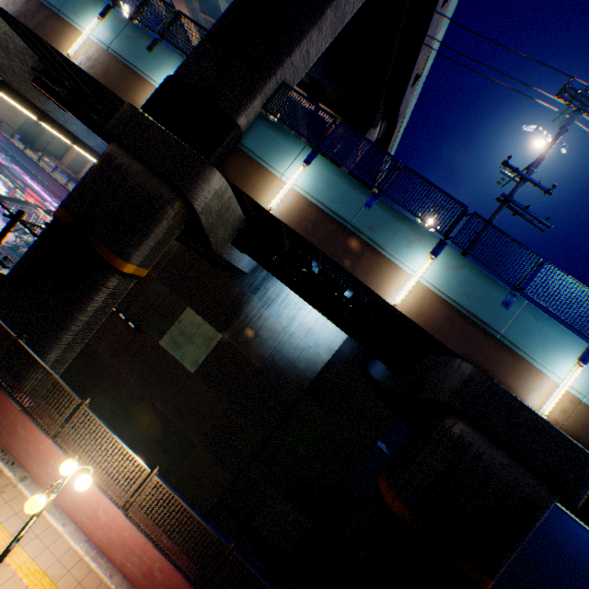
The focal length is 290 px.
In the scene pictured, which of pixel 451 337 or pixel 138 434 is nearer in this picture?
pixel 451 337

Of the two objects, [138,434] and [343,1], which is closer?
[343,1]

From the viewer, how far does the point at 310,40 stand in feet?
32.3

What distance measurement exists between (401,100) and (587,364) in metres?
20.8

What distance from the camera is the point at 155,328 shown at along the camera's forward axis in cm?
1905

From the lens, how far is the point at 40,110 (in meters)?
17.6

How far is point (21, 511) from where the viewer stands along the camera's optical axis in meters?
6.62

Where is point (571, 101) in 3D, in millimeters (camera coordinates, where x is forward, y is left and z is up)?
(9688, -9097, 6342)

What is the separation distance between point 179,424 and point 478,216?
1892cm

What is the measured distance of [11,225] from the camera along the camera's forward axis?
34.3 ft

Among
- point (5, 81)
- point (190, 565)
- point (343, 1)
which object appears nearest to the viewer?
point (190, 565)

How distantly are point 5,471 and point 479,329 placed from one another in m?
13.0

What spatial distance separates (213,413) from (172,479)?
467cm

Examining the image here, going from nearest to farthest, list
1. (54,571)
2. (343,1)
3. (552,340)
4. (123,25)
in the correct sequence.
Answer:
1. (54,571)
2. (552,340)
3. (343,1)
4. (123,25)

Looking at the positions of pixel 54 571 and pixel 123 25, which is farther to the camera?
pixel 123 25

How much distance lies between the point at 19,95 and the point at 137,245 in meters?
15.6

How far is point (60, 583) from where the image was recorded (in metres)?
6.04

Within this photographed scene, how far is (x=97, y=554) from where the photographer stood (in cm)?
688

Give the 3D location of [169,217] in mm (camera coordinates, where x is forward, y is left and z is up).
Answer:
(9703, 4109, 2532)

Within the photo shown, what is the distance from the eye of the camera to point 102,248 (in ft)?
31.1

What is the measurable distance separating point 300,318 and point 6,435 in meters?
13.4

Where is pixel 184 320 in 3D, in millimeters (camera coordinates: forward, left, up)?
(18906, 7060, -1684)

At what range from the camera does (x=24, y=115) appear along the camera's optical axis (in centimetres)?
4431
